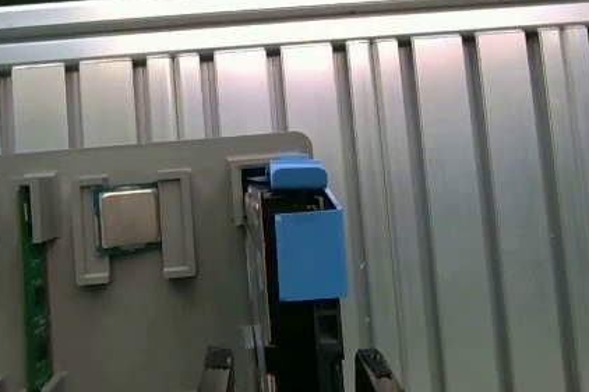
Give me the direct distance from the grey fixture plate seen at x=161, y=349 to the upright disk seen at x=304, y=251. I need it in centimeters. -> ~18.0 centimeters
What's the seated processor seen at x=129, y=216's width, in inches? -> 1.3 inches or so.
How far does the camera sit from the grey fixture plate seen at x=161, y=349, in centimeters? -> Its depth is about 30.6 centimeters.
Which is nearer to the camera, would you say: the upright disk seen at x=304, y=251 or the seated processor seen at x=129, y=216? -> the upright disk
